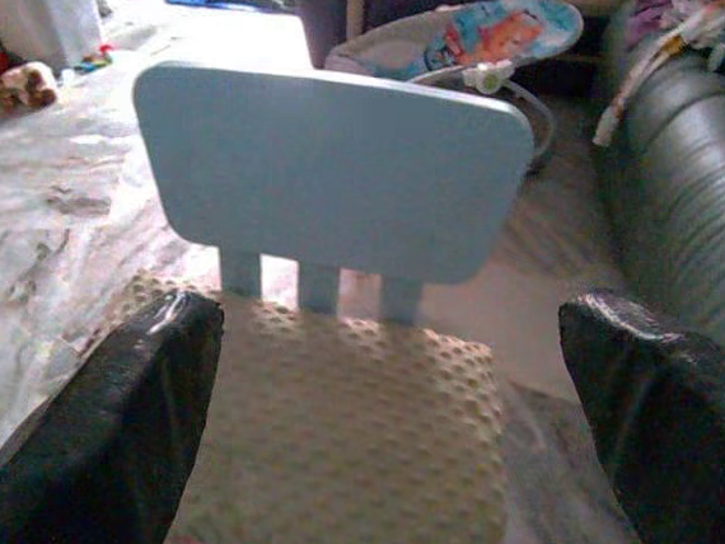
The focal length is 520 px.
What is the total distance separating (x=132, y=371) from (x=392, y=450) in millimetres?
402

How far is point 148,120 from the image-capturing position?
48.0 cm

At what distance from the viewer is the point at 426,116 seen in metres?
0.439

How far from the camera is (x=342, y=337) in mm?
527

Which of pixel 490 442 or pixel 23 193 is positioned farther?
pixel 23 193

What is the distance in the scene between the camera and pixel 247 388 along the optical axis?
47.7cm

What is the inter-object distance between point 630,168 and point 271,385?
0.910 metres

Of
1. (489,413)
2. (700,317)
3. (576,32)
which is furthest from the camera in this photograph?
(576,32)

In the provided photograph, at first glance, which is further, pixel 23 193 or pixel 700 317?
pixel 23 193

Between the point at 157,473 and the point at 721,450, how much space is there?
75mm

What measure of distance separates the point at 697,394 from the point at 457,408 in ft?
1.422

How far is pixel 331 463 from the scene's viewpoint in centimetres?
43.4

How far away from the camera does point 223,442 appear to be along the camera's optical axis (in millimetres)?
444

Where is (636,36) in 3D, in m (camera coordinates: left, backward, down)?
(-0.604, -1.154, -0.520)

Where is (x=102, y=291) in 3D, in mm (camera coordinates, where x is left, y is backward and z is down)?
(548, -1091, 42)

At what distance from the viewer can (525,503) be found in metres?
0.837

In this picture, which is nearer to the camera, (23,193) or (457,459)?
(457,459)

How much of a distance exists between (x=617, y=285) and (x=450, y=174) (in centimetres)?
86.8

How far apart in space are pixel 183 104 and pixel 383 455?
35.5cm

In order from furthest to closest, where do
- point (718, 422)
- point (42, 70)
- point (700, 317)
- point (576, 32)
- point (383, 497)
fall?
point (42, 70), point (576, 32), point (700, 317), point (383, 497), point (718, 422)

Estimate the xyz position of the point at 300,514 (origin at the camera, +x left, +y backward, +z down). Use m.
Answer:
(0.048, -0.410, 0.192)

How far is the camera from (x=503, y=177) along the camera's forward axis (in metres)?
0.453

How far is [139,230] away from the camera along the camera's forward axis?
122.7 cm
